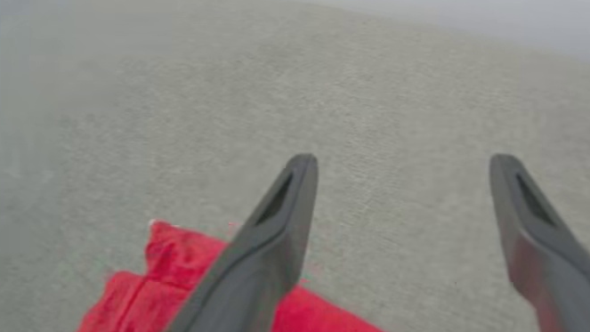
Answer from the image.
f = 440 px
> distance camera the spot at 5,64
~0.519 m.
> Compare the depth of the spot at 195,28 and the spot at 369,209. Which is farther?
The spot at 195,28.
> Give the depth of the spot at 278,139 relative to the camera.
~0.347 m.
